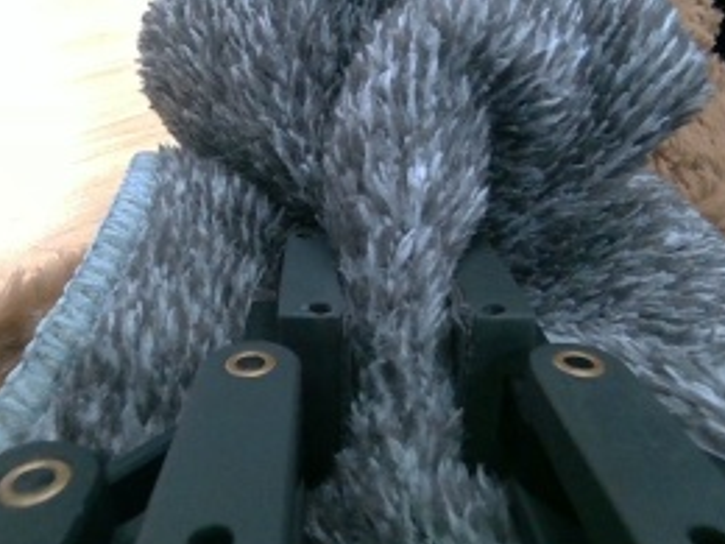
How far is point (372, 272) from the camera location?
3.40 inches

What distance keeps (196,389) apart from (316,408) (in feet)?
0.060

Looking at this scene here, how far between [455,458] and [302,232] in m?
0.044

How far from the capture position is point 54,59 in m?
0.308

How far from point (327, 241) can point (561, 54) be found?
0.045m

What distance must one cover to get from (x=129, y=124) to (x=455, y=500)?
0.850ft

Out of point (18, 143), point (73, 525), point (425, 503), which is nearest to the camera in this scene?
point (73, 525)

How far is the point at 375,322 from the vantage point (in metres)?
0.085

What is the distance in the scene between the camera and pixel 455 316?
8.7 centimetres

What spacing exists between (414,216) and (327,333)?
0.021m

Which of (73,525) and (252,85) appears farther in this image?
(252,85)

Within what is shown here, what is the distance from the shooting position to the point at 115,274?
107 millimetres

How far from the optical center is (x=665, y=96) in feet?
0.320

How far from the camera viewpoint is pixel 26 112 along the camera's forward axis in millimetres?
272

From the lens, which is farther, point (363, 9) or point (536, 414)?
point (363, 9)

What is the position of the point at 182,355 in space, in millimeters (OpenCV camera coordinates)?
(-30, 14, 98)

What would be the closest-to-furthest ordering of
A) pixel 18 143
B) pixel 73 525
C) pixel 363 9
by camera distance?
pixel 73 525
pixel 363 9
pixel 18 143

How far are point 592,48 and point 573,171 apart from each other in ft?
0.062

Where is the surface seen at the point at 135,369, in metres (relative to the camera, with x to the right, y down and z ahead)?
(-0.037, 0.016, 0.096)

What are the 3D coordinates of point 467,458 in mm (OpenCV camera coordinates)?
(14, 26, 83)

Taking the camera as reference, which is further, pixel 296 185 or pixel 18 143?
pixel 18 143

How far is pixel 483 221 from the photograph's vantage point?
104mm

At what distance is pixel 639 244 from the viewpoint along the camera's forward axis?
0.109 meters
